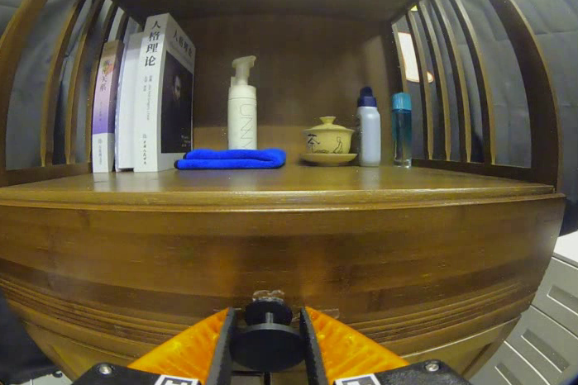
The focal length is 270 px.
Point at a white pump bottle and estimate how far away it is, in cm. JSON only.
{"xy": [241, 105], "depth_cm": 37.0}
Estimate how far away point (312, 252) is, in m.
0.143
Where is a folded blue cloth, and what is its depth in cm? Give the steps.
Location: (231, 158)
Opposite edges: (180, 159), (285, 159)
Size in pixels = 285 - 180 = 105 px
True size ≈ 13.8 cm
Depth = focal length · true size / size in pixels = 270 · 13.8 / 105 = 35.5 cm
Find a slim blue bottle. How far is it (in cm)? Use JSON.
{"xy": [403, 130], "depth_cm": 39.1}
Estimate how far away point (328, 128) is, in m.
0.360
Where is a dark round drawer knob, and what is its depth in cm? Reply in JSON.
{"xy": [268, 339], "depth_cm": 11.0}
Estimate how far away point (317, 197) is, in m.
0.141
